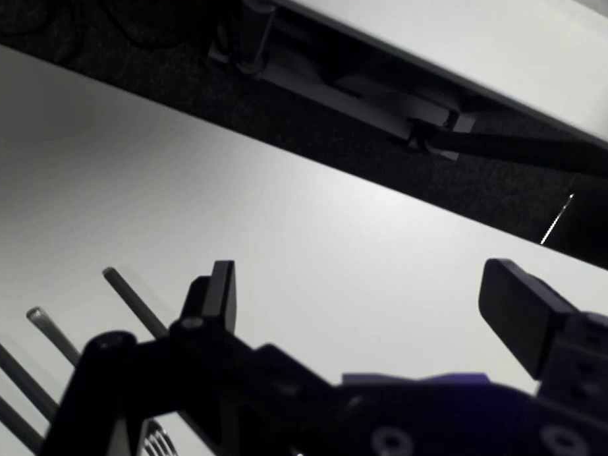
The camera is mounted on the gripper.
the depth at the surface at <66, 201>?
~341mm.
Could you figure out which of the surface at <135, 28> and the surface at <51, 344> is farther away?
The surface at <135, 28>.
Tell me how far into the scene the surface at <352, 228> sits, measured from the camera.
~378mm.
